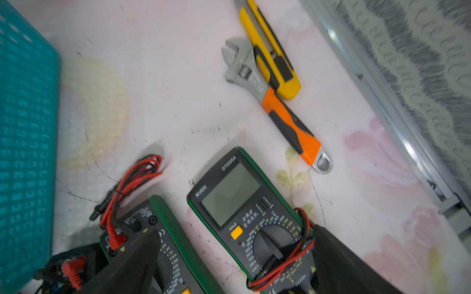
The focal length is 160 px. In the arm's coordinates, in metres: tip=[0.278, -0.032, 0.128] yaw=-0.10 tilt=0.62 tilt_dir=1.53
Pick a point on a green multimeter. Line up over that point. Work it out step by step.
Green multimeter: pixel (229, 196)
Where the gripper would land: (237, 204)
Error right in the picture ≈ -0.010 m
Error up in the picture ≈ 0.008 m
Picture right, in the arm's axes = (cos(yaw), sin(yaw)) = (cos(-0.10), sin(-0.10)) = (0.995, -0.100)
Picture up, in the arm's axes = (-sin(yaw), cos(yaw)) = (0.100, 0.995)
Move = error right × picture right + error up × picture up = -0.010 × (0.995, -0.100) + 0.008 × (0.100, 0.995) = (-0.009, 0.009) m
Target = tip + move = (0.278, -0.032) + (-0.009, 0.009) = (0.269, -0.023) m
Distance to move = √((-0.009)² + 0.009²) = 0.013 m
Lined up already (within 0.02 m)? 0.013 < 0.02, so yes
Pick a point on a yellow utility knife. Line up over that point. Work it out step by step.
Yellow utility knife: pixel (270, 50)
Where the gripper would land: (237, 204)
Error right in the picture ≈ 0.041 m
Error up in the picture ≈ 0.177 m
Picture right, in the arm's axes = (cos(yaw), sin(yaw)) = (cos(-0.10), sin(-0.10)) = (0.995, -0.100)
Picture up, in the arm's axes = (-sin(yaw), cos(yaw)) = (0.100, 0.995)
Move = error right × picture right + error up × picture up = 0.041 × (0.995, -0.100) + 0.177 × (0.100, 0.995) = (0.058, 0.172) m
Target = tip + move = (0.278, -0.032) + (0.058, 0.172) = (0.336, 0.140) m
Distance to move = √(0.058² + 0.172²) = 0.182 m
Lined up already (within 0.02 m)? 0.182 ≥ 0.02, so no
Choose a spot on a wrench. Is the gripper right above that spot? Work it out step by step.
Wrench: pixel (280, 107)
Where the gripper would land: (237, 204)
Error right in the picture ≈ 0.052 m
Error up in the picture ≈ 0.108 m
Picture right, in the arm's axes = (cos(yaw), sin(yaw)) = (cos(-0.10), sin(-0.10)) = (0.995, -0.100)
Picture up, in the arm's axes = (-sin(yaw), cos(yaw)) = (0.100, 0.995)
Move = error right × picture right + error up × picture up = 0.052 × (0.995, -0.100) + 0.108 × (0.100, 0.995) = (0.063, 0.102) m
Target = tip + move = (0.278, -0.032) + (0.063, 0.102) = (0.341, 0.070) m
Distance to move = √(0.063² + 0.102²) = 0.120 m
Lined up (within 0.02 m)? 0.120 ≥ 0.02, so no
